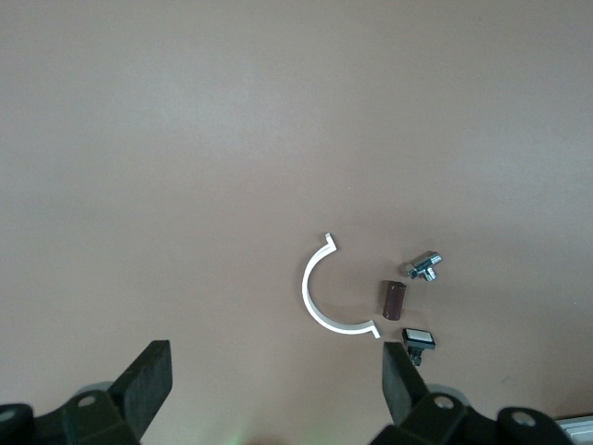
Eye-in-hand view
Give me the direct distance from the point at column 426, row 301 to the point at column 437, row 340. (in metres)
roughly 0.08m
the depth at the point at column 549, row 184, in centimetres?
roughly 57cm
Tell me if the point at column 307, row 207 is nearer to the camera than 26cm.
nope
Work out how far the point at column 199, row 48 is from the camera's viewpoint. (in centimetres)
roughly 58cm
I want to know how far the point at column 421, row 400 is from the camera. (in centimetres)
roughly 11cm
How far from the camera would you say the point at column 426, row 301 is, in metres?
roughly 0.62m
